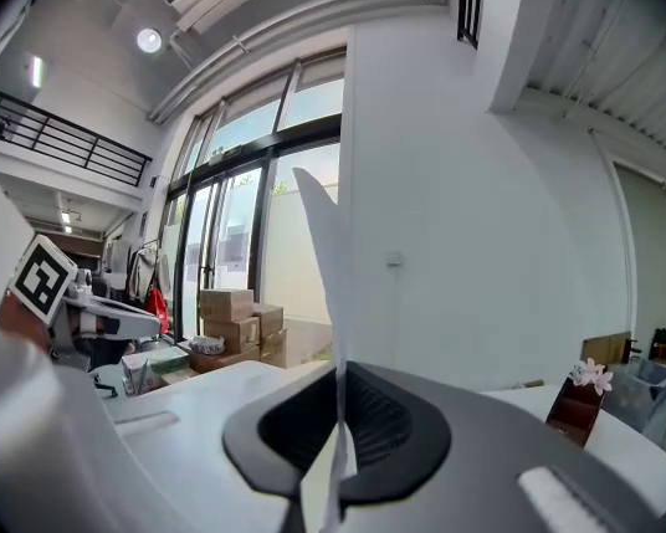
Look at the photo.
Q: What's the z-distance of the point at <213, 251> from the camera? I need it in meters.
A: Somewhere near 2.08 m.
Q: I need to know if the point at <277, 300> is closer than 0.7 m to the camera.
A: no
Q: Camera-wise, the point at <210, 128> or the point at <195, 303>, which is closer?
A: Should be the point at <195, 303>.
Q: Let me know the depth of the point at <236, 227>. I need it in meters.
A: The camera is 2.00 m from the point at <236, 227>.
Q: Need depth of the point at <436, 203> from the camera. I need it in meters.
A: It's about 1.00 m away.
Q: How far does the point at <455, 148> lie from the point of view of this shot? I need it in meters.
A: Looks like 0.98 m.
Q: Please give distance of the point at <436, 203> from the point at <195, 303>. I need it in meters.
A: My estimate is 2.82 m.
